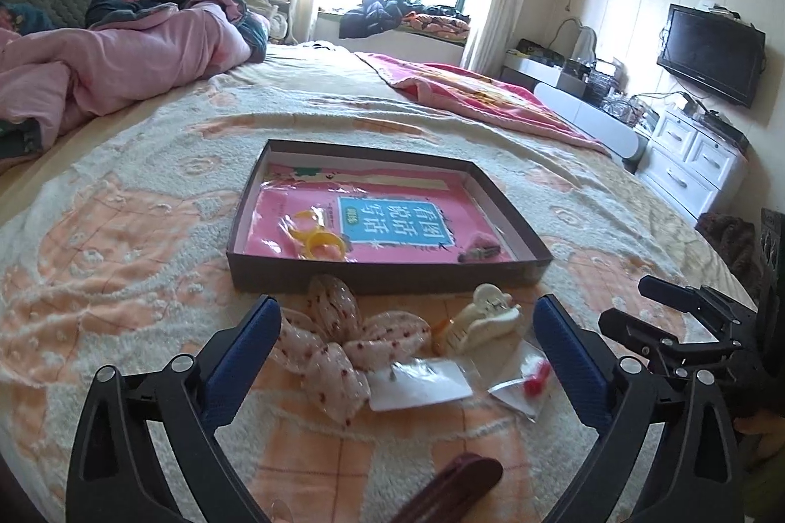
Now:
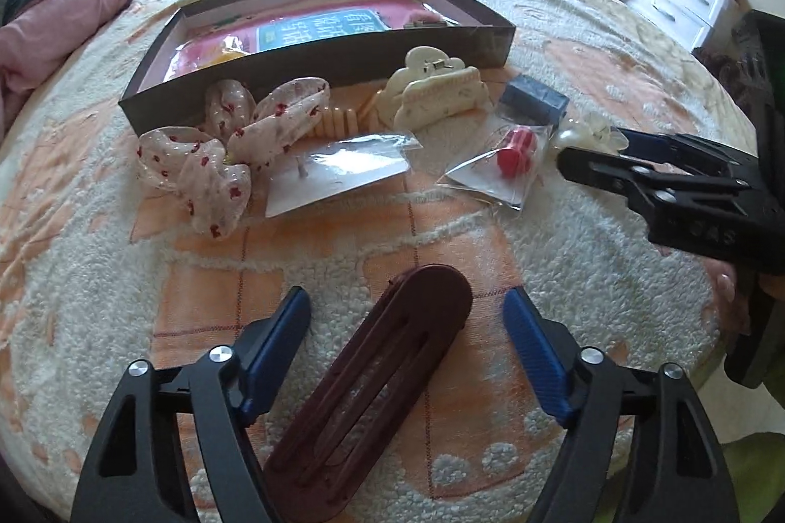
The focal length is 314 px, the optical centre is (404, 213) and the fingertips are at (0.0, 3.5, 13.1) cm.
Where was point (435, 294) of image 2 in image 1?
[480, 471]
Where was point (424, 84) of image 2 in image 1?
[485, 322]
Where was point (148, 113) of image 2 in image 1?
[252, 273]
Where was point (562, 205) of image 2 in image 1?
[560, 412]
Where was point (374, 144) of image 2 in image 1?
[447, 368]
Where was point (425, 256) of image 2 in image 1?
[470, 445]
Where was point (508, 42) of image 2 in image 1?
[545, 269]
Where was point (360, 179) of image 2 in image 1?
[440, 396]
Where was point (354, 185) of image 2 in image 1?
[436, 400]
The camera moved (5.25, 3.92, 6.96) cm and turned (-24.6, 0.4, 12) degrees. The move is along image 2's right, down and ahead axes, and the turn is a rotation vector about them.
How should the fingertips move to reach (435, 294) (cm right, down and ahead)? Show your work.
Match in image 1: (480, 471)
Lens distortion: too large to triangulate
Depth ≈ 9.9 cm
Right of the camera = (x − centre x) × depth ÷ focal length = (435 − 404) × 9.9 ÷ 314 = 1.0 cm
Down from the camera = (y − centre y) × depth ÷ focal length = (294 − 213) × 9.9 ÷ 314 = 2.6 cm
From the fingertips = (right, down, depth) − fingertips = (1.0, 2.6, 9.9) − (0.0, 3.5, 13.1) = (1.0, -0.9, -3.2) cm
Between the fingers? maybe
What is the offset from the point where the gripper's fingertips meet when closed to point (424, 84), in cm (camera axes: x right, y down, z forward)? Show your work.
Match in image 1: (485, 322)
Lens distortion: too large to triangulate
Depth ≈ 15.8 cm
Right of the camera ≈ 1.0 cm
Down from the camera ≈ -7.0 cm
From the fingertips = (right, down, depth) − fingertips = (1.0, -7.0, 15.8) − (0.0, 3.5, 13.1) = (1.0, -10.5, 2.7) cm
Between the fingers? no
